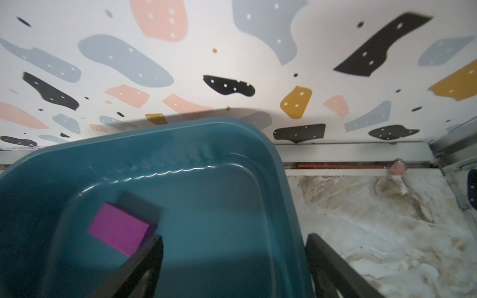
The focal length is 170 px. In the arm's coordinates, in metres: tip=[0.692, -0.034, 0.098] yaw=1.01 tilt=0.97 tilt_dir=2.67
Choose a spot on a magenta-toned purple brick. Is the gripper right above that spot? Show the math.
Magenta-toned purple brick: pixel (118, 228)
Going straight down, the gripper lands at: (245, 244)
Offset right in the picture ~ -0.118 m
Offset up in the picture ~ 0.011 m
Picture right, in the arm's axes = (cos(yaw), sin(yaw)) = (cos(1.01), sin(1.01)) = (0.532, 0.847)
Picture up, in the arm's axes = (-sin(yaw), cos(yaw)) = (-0.847, 0.532)
Move = offset right * picture right + offset up * picture up = -0.118 * (0.532, 0.847) + 0.011 * (-0.847, 0.532) = (-0.072, -0.094) m
Goal = tip + move = (0.692, -0.034) + (-0.072, -0.094) = (0.620, -0.128) m
Distance to move = sqrt((-0.072)**2 + (-0.094)**2) = 0.118 m
Lined up (within 0.02 m)? 0.118 >= 0.02, so no
